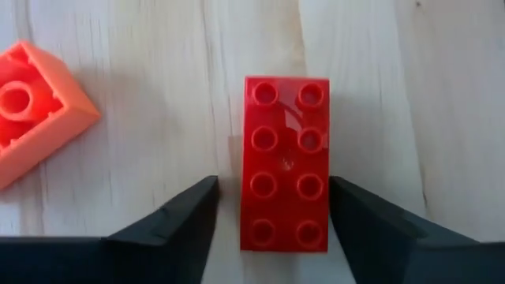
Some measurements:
Q1. To move the orange-red block @ <48, 110> away from the middle of the image, do I slide it left or right?
A1. left

Q2. Of the two upright gridlines in a rule-of-thirds overlay, which one, left or right, is closer to the orange-red block @ <48, 110>?
A2. left

